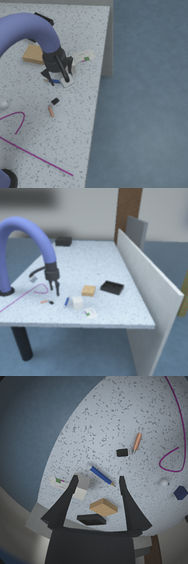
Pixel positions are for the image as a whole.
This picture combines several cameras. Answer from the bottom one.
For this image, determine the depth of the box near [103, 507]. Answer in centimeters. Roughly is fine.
About 30 cm.

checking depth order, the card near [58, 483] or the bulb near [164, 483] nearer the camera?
The bulb.

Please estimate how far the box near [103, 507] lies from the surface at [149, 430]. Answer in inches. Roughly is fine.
About 12 in.

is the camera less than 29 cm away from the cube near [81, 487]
Yep.

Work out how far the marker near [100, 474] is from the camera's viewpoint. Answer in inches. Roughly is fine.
About 9 in.

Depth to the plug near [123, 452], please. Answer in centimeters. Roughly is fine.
About 19 cm.

